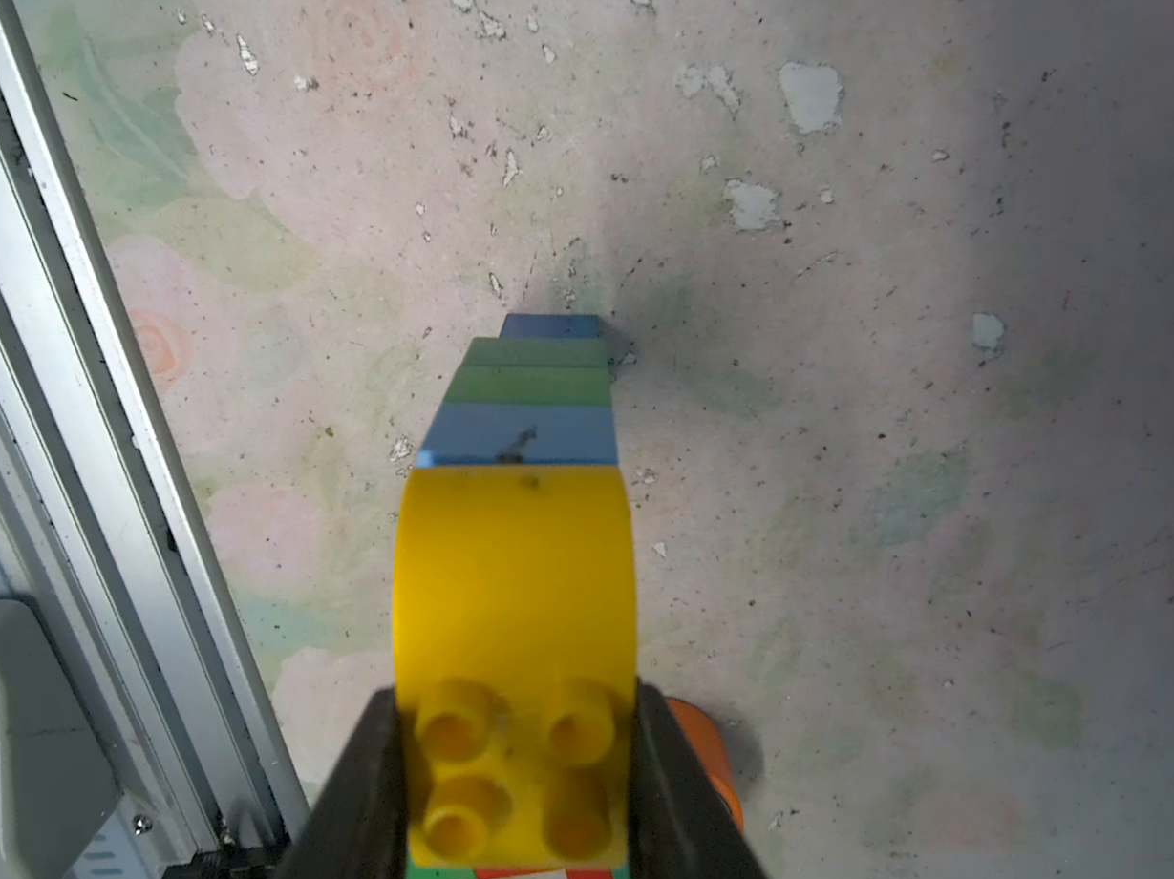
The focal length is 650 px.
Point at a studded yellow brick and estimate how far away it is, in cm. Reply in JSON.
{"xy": [514, 607], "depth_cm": 8.2}
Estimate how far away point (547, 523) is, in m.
0.086
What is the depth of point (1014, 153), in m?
0.210
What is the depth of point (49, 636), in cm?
28.6
